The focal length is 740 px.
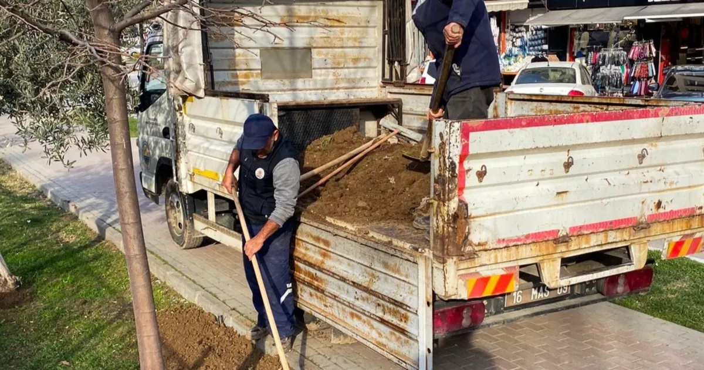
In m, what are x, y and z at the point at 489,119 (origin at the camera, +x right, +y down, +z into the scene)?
(0.72, -0.34, 3.89)

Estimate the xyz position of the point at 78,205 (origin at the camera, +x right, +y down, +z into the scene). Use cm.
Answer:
(-388, 29, 1046)

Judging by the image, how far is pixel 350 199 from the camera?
5.43 m

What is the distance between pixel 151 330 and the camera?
420cm

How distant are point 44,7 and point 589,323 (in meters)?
4.67

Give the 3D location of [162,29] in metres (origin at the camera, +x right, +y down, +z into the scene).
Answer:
(-1.84, -1.52, 7.19)

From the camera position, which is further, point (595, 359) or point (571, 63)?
point (571, 63)

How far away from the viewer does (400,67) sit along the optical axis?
8086 millimetres

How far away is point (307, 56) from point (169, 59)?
1.63m

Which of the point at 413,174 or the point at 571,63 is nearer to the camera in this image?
the point at 413,174

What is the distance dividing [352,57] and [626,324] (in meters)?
4.06

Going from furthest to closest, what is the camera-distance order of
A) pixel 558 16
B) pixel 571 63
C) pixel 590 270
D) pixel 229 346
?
1. pixel 558 16
2. pixel 571 63
3. pixel 229 346
4. pixel 590 270

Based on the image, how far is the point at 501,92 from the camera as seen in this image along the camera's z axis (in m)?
6.45

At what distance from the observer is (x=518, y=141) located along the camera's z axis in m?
4.00

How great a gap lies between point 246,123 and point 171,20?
206 centimetres

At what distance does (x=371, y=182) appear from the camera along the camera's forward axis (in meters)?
5.84

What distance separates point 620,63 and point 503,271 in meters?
16.7

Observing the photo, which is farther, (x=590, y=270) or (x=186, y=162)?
(x=186, y=162)

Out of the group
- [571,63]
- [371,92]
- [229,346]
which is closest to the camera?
[229,346]

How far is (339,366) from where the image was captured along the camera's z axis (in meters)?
5.14

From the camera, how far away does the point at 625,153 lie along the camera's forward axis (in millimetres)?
4434

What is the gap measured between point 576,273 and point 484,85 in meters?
1.38

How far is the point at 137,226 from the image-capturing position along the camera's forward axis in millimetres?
4043
